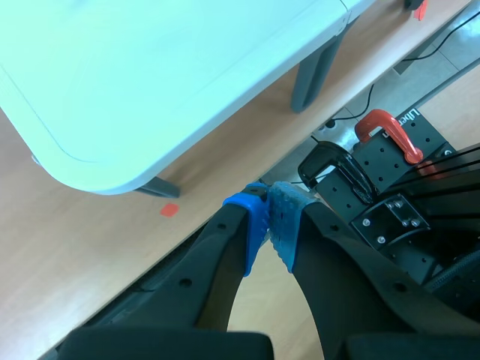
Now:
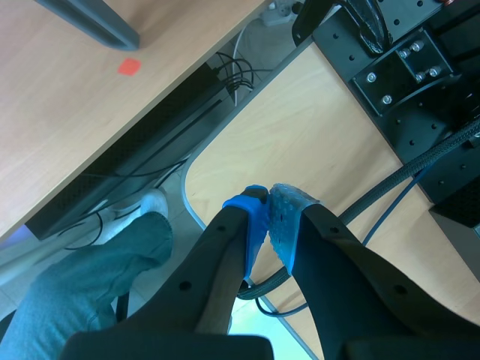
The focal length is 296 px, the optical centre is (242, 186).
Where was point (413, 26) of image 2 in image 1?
[394, 182]
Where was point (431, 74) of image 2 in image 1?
[413, 224]
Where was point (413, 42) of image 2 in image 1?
[395, 201]
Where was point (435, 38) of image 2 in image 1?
[411, 201]
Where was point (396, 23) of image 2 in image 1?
[380, 180]
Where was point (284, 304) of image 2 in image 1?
out of view
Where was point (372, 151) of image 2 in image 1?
hidden
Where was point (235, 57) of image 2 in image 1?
hidden
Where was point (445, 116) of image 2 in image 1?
[432, 252]
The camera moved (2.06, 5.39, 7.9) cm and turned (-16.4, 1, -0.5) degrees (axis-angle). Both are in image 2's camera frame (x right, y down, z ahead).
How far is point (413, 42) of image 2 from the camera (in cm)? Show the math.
In image 1: (395, 201)
Lens distortion: small
Corrected for the turn = (395, 201) rotated by (16.4, -1, 0.5) degrees = (393, 117)
Shift in y = 117 - 42 = 75 px
Pixels from centre = 117 - 186 = -69 px
Depth = (focal length × move down - pixels from centre × move ahead) / shift = (296 × 5.39 - (-69) × 7.9) / 75 = (1595.44 - (-545.1)) / 75 = 2140.54 / 75 = 28.5 cm
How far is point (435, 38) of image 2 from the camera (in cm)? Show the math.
In image 1: (411, 201)
Lens distortion: small
Corrected for the turn = (411, 201) rotated by (16.4, -1, 0.5) degrees = (409, 117)
Shift in y = 117 - 38 = 79 px
Pixels from centre = 117 - 186 = -69 px
Depth = (focal length × move down - pixels from centre × move ahead) / shift = (296 × 5.39 - (-69) × 7.9) / 79 = (1595.44 - (-545.1)) / 79 = 2140.54 / 79 = 27.1 cm
